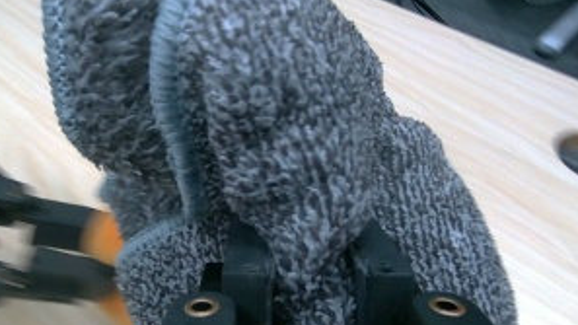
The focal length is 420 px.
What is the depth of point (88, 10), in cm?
7.2
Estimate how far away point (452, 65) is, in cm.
36.5
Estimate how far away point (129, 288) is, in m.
0.09
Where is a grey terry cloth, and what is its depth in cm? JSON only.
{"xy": [220, 100], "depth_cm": 7.0}
